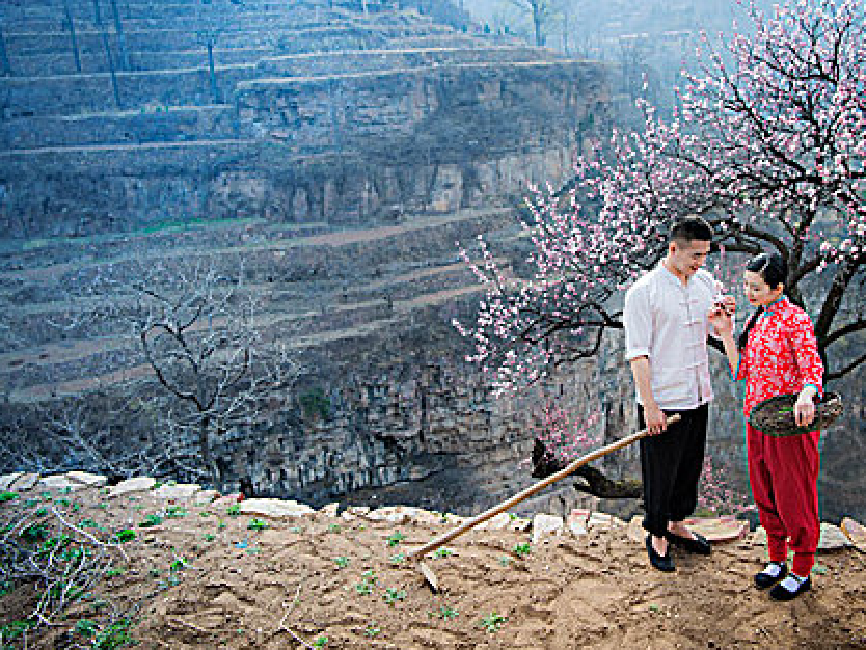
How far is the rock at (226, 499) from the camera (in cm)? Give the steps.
Opposite edges: (211, 504), (244, 496)
Real size ≈ 33.5 cm
Apparent size = sqrt((244 - 211)^2 + (504 - 496)^2) = 34 px
Focal length ≈ 570 px
Distance = focal length * real size / apparent size = 570 * 33.5 / 34 = 561.6 cm
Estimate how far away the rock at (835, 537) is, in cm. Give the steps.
Opposite edges: (818, 543), (852, 543)
Real size ≈ 25.5 cm
Apparent size = 852 - 818 = 34 px
Distance = focal length * real size / apparent size = 570 * 25.5 / 34 = 427.5 cm
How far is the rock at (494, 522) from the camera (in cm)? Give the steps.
Opposite edges: (471, 521), (512, 515)
Real size ≈ 39.0 cm
Apparent size = sqrt((512 - 471)^2 + (521 - 515)^2) = 41 px
Distance = focal length * real size / apparent size = 570 * 39.0 / 41 = 542.2 cm
